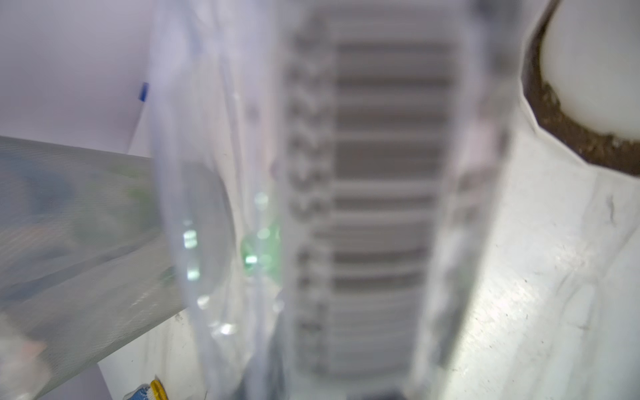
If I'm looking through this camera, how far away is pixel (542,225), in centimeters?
Roughly 18cm from the viewpoint.
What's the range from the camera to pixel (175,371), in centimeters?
44cm or so.
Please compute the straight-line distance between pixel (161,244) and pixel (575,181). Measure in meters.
Roughly 0.38m.
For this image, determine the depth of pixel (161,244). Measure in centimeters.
About 24cm.
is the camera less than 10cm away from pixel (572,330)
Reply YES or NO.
NO
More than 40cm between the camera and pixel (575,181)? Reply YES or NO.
NO
